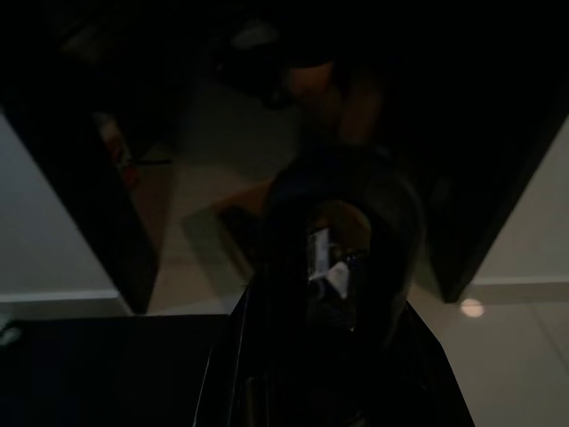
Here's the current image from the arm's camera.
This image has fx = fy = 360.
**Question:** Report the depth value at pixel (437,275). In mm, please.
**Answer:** I'd say 827 millimeters.

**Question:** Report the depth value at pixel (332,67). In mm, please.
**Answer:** I'd say 704 millimeters.

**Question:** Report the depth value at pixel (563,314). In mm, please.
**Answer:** I'd say 780 millimeters.

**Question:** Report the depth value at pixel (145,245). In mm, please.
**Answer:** I'd say 803 millimeters.

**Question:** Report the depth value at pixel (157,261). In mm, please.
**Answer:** I'd say 862 millimeters.

